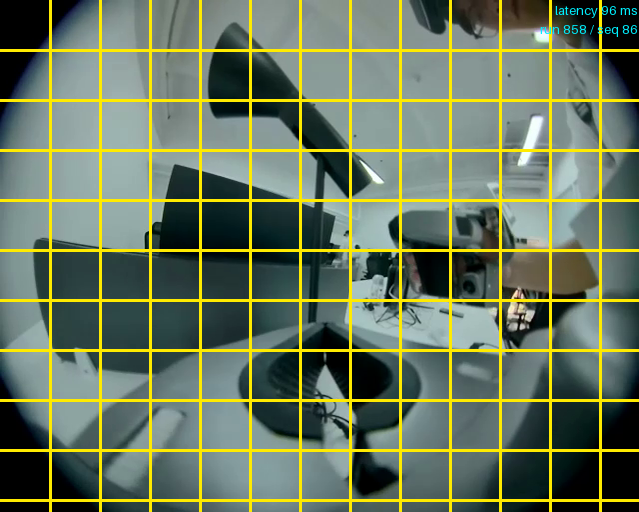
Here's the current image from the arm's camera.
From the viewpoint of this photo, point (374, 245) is 179 inches away.
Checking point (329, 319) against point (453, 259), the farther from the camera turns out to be point (329, 319).
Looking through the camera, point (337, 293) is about 19 inches away.
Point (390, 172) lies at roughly 150 inches from the camera.
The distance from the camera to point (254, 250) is 20 inches.
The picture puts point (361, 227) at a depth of 197 inches.
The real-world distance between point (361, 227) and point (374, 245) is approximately 33 inches.
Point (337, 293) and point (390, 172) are 181 inches apart.
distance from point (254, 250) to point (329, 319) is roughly 14 inches
